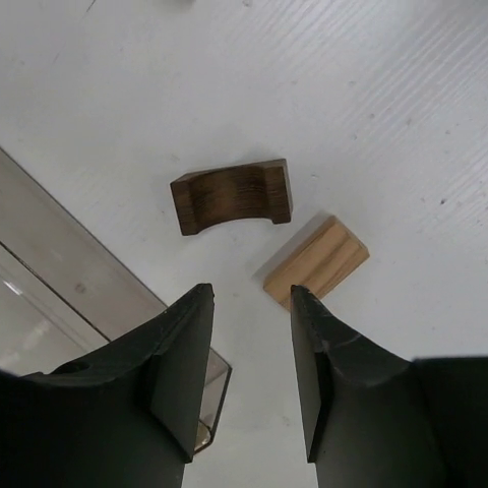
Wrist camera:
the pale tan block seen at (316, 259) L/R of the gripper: Right
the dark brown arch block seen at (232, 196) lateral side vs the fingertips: Left
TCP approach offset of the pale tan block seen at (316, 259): 5.7 centimetres
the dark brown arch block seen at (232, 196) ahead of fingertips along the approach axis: 8.0 centimetres
